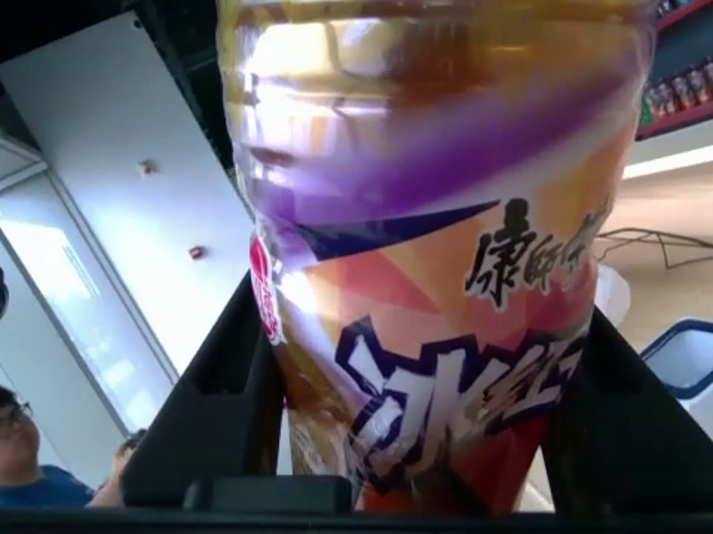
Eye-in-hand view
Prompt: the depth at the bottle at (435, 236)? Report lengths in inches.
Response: About 2.5 inches from the camera.

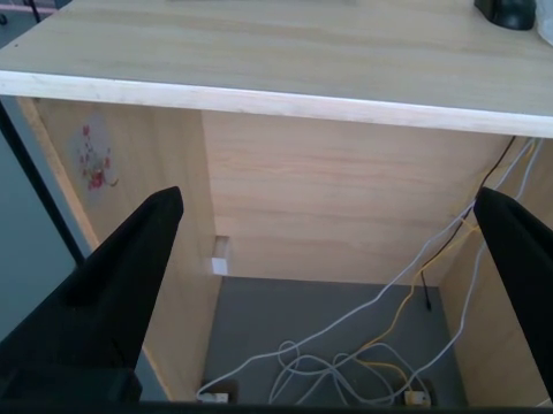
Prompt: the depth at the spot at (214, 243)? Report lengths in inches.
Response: About 42.3 inches from the camera.

